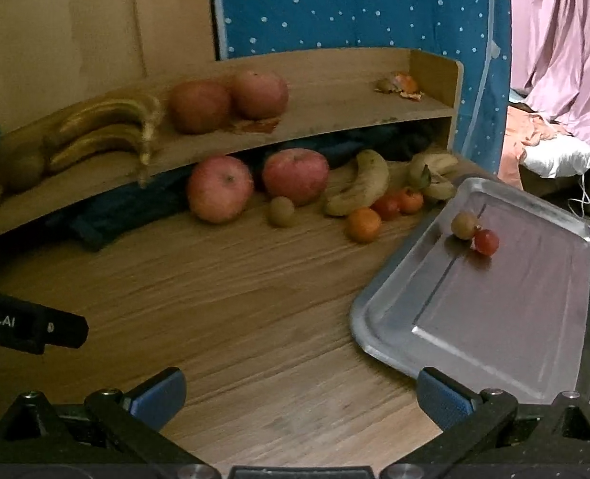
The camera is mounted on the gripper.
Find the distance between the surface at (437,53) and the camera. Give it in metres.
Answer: 0.494
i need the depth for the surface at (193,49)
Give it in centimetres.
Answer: 38.8
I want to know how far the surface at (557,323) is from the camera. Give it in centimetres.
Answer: 24.0
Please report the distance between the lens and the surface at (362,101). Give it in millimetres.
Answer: 455
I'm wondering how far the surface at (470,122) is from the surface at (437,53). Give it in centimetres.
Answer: 14.7
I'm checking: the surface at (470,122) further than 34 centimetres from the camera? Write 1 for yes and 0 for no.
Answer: 1
